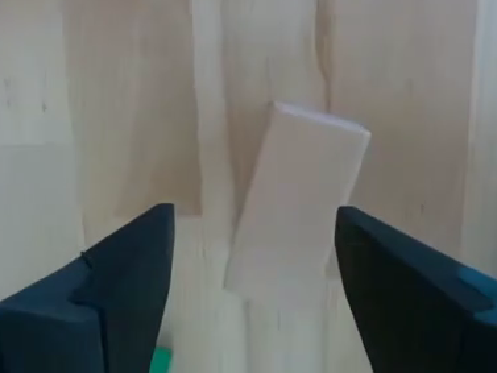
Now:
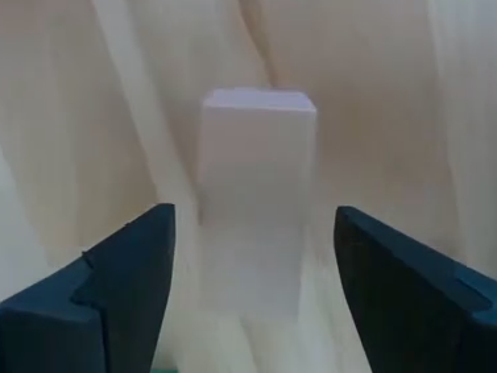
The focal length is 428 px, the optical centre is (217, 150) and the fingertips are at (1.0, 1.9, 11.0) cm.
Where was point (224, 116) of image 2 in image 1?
[293, 124]
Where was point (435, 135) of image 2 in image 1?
[456, 182]
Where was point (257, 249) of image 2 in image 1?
[292, 245]
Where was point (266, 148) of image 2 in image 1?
[321, 159]
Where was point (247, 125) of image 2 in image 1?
[309, 136]
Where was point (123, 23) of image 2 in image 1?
[211, 23]
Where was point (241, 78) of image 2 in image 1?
[301, 96]
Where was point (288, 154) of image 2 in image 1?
[338, 168]
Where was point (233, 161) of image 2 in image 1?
[291, 164]
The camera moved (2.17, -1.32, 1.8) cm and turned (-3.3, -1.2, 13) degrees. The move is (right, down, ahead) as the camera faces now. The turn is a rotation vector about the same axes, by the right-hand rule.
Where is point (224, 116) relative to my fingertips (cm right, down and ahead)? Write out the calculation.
Match in image 1: (293, 124)
Lens distortion: small
Corrected for the turn = (293, 124) rotated by (3.3, 1.2, -13) degrees = (292, 82)
Parallax in x = 292 − 224 = 68 px
Pixels from centre = 292 − 217 = 75 px
Depth = (focal length × move right − pixels from centre × move ahead) ÷ parallax = (428 × 2.17 − 75 × 1.8) ÷ 68 = (928.76 − 135) ÷ 68 = 793.76 ÷ 68 = 11.7 cm
Right of the camera = (x − centre x) × depth ÷ focal length = (224 − 217) × 11.7 ÷ 428 = 0.2 cm
Down from the camera = (y − centre y) × depth ÷ focal length = (116 − 150) × 11.7 ÷ 428 = -0.9 cm
Offset = (right, down, depth) − fingertips = (0.2, -0.9, 11.7) − (1.0, 1.9, 11.0) = (-0.8, -2.8, 0.7) cm
Between the fingers? no
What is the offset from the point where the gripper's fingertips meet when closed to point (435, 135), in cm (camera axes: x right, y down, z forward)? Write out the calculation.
Match in image 1: (456, 182)
Lens distortion: small
Corrected for the turn = (456, 182) rotated by (3.3, 1.2, -13) degrees = (466, 101)
Parallax in y = 101 − 135 = -34 px
Pixels from centre = 101 − 150 = -49 px
Depth = (focal length × move down − pixels from centre × move ahead) ÷ parallax = (428 × (-1.32) − (-49) × 1.8) ÷ (-34) = (-564.96 − (-88.2)) ÷ (-34) = -476.76 ÷ (-34) = 14.0 cm
Right of the camera = (x − centre x) × depth ÷ focal length = (435 − 217) × 14.0 ÷ 428 = 7.1 cm
Down from the camera = (y − centre y) × depth ÷ focal length = (135 − 150) × 14.0 ÷ 428 = -0.5 cm
Offset = (right, down, depth) − fingertips = (7.1, -0.5, 14.0) − (1.0, 1.9, 11.0) = (6.1, -2.4, 3.0) cm
Between the fingers? no
